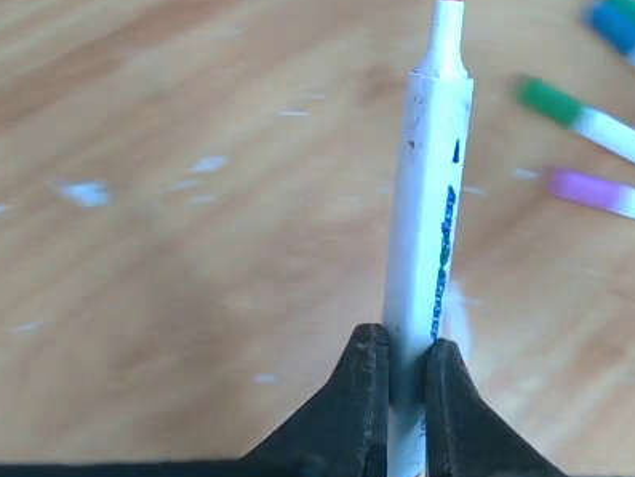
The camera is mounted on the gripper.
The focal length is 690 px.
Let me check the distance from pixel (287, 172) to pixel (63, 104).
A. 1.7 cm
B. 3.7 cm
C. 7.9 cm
C. 7.9 cm
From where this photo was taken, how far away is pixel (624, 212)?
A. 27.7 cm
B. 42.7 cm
A. 27.7 cm
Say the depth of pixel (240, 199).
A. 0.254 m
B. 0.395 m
A. 0.254 m
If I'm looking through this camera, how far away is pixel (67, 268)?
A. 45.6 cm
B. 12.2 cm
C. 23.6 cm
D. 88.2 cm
C. 23.6 cm
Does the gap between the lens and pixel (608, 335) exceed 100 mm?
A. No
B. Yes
B. Yes
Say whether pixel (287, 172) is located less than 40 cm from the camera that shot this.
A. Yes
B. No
A. Yes
